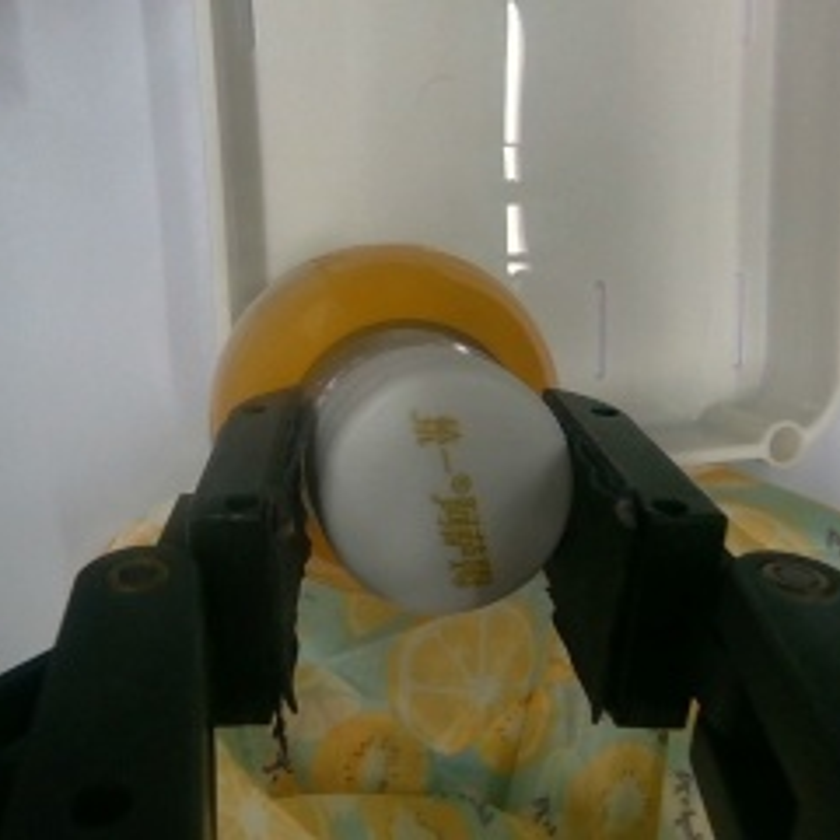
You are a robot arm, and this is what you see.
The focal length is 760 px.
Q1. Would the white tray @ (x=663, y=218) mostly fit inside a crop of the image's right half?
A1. Yes.

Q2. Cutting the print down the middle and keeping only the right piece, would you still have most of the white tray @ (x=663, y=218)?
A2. Yes.

